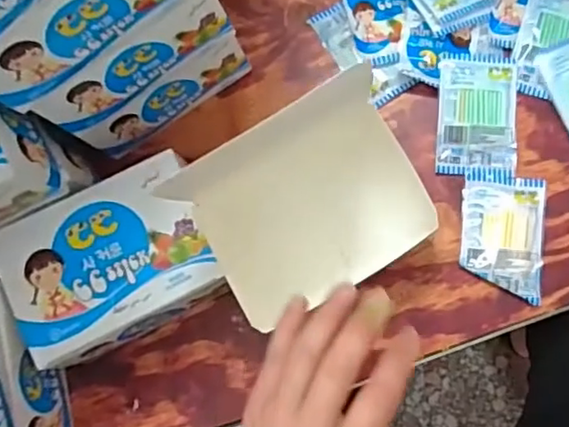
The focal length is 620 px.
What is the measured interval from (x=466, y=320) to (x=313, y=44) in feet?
0.881

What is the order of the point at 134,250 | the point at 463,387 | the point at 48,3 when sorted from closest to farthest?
the point at 48,3, the point at 134,250, the point at 463,387

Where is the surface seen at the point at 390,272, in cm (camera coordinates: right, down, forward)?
(8.9, 4.7, 49.3)

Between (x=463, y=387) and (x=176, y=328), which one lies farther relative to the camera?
(x=463, y=387)

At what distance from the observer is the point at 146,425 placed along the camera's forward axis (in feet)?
1.656

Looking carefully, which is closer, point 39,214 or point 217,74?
point 39,214

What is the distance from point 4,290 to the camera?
456 mm

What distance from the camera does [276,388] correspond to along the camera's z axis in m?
0.342

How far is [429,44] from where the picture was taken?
0.506 metres

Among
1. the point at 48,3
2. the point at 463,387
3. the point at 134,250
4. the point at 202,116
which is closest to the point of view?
the point at 48,3

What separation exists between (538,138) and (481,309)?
5.92 inches

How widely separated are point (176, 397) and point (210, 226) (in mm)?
141

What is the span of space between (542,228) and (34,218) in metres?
0.378

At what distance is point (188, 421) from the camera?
19.69 inches

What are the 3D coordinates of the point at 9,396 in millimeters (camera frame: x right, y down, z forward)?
(-175, 118, 445)

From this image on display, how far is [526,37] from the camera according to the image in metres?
0.497

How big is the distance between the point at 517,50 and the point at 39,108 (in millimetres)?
368

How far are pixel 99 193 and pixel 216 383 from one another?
0.174m

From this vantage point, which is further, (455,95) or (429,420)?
(429,420)

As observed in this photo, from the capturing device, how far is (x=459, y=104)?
493 millimetres

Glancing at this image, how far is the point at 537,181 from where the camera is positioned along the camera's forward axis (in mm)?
480

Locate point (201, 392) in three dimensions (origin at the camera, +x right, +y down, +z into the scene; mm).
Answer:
(-60, 139, 505)

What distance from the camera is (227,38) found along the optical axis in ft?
1.567
